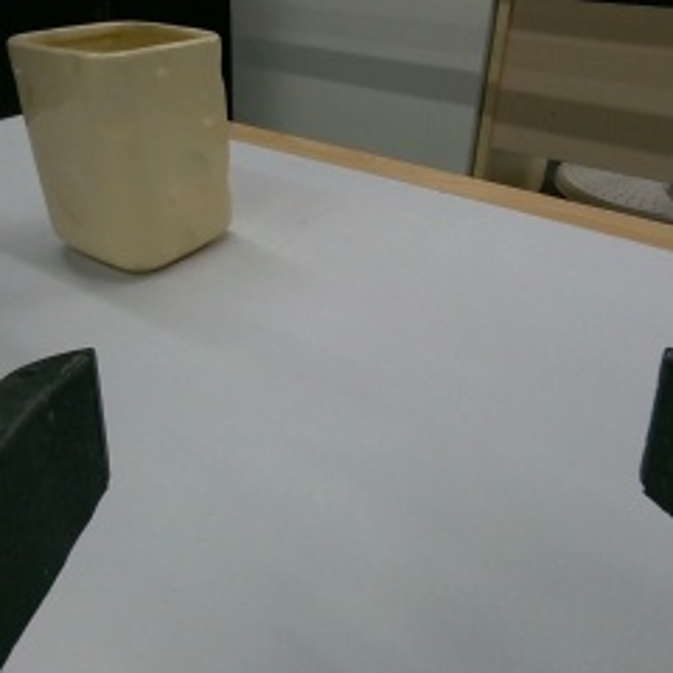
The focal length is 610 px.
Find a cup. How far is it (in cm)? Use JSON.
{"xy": [121, 93], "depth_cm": 26.6}
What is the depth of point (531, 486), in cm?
20.6
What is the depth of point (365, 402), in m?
0.240
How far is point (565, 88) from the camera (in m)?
1.319
